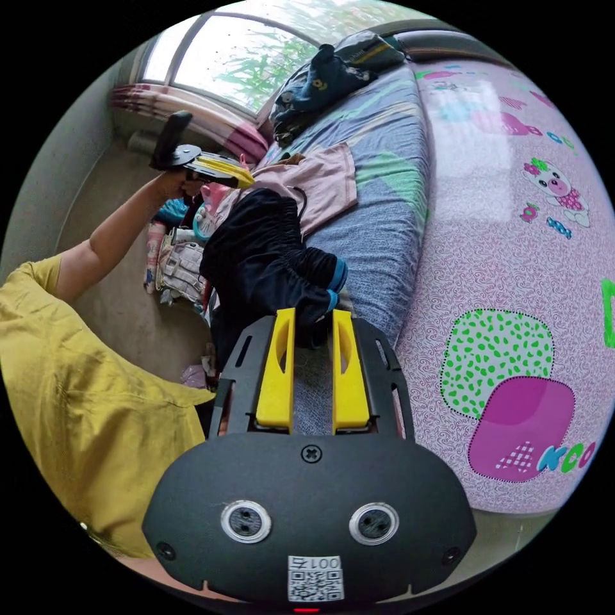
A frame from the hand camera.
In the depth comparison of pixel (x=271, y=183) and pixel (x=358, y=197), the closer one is pixel (x=358, y=197).
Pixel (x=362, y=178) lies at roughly 10.5 inches from the camera.
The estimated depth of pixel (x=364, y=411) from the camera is 2.4 inches.
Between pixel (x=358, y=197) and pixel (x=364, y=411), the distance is 12.5 inches.
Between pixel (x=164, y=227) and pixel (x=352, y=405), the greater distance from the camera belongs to pixel (x=164, y=227).
